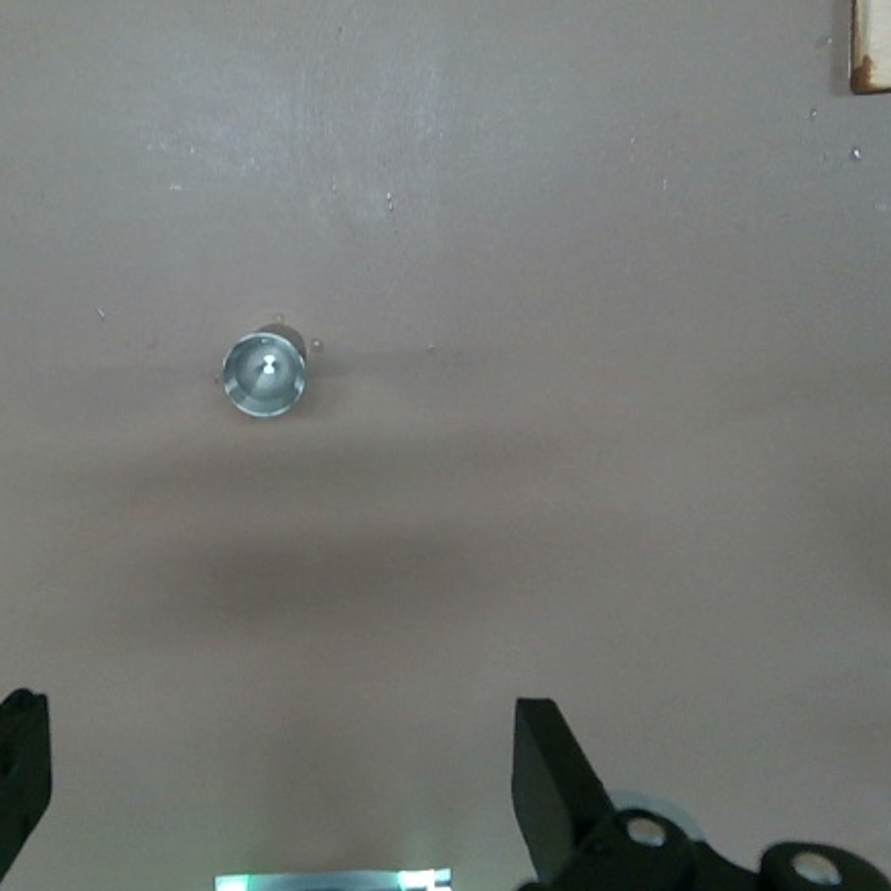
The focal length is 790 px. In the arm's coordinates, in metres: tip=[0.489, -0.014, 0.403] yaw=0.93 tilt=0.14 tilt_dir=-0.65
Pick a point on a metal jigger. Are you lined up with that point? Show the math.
Metal jigger: at (264, 372)
Going straight down, the gripper lands at: (321, 368)
Error right in the picture ≈ -0.030 m
Error up in the picture ≈ 0.017 m
Picture right, in the arm's axes = (cos(yaw), sin(yaw)) = (cos(0.93), sin(0.93)) = (0.598, 0.802)
Picture up, in the arm's axes = (-sin(yaw), cos(yaw)) = (-0.802, 0.598)
Move = error right × picture right + error up × picture up = -0.030 × (0.598, 0.802) + 0.017 × (-0.802, 0.598) = (-0.032, -0.014) m
New position = tip + move = (0.489, -0.014) + (-0.032, -0.014) = (0.457, -0.028) m
Length of the move = √((-0.032)² + (-0.014)²) = 0.035 m
Lined up (within 0.02 m)? 0.035 ≥ 0.02, so no
